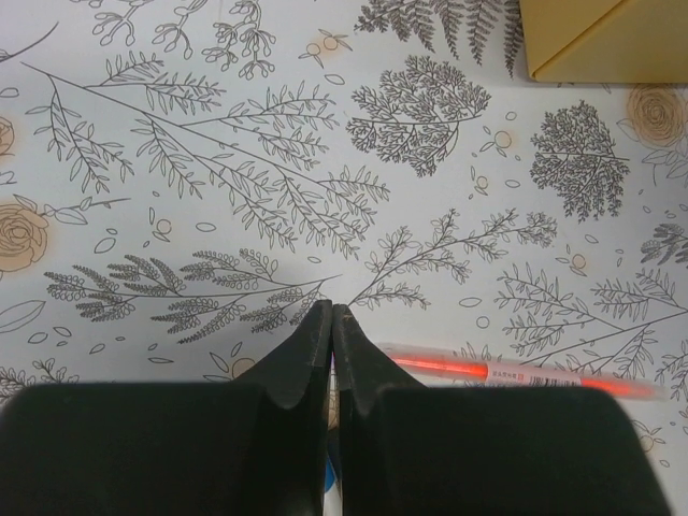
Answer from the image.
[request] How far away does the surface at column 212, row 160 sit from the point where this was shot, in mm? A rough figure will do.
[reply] 179 mm
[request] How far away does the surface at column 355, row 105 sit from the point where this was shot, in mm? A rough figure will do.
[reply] 194 mm
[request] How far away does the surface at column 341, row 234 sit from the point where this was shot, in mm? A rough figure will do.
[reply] 187 mm
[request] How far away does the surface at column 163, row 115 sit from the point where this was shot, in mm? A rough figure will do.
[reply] 176 mm
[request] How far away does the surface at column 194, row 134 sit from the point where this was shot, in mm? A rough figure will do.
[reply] 178 mm
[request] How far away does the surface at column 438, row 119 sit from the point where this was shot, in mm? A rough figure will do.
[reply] 202 mm
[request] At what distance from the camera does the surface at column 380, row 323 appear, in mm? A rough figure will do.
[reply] 187 mm
